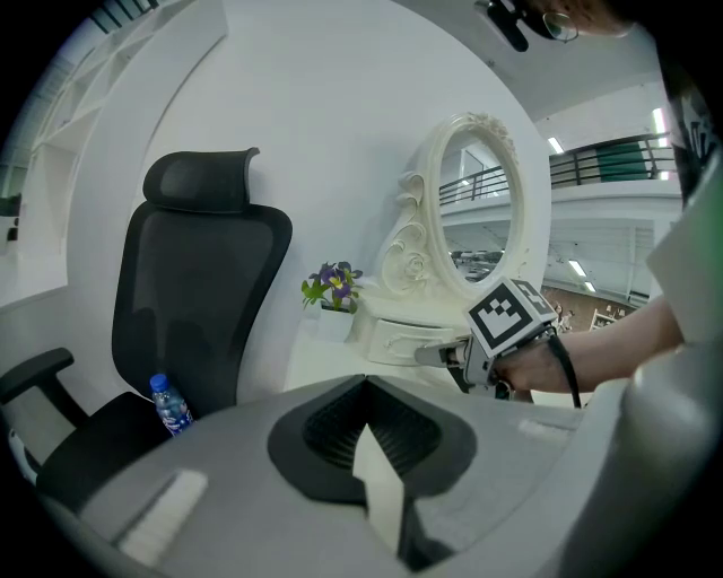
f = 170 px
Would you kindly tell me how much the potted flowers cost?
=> I can't tell the price of the potted flowers from a photo.
what depth is the spot at (384, 248) at
Use millimetres. Roughly is fine. Number only.
=> 396
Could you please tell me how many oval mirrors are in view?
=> One mirror
What's the range from the camera to the drawer at (395, 336) (millimetres)? Roughly is fine. Number only.
=> 310
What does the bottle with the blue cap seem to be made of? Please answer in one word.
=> Plastic
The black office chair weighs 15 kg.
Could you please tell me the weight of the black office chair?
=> 15 kg
